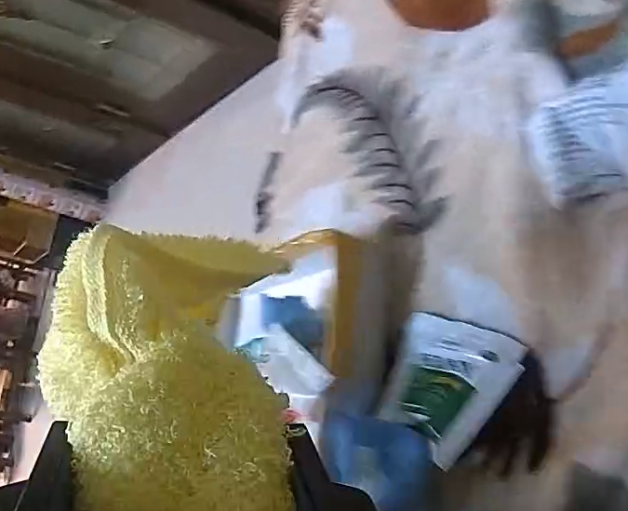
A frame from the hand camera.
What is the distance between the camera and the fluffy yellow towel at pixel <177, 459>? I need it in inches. 3.7
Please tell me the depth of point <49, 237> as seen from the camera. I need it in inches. 104.5
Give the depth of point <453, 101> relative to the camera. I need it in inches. 13.3
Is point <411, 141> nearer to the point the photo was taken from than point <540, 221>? no
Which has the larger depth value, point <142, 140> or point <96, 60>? point <142, 140>
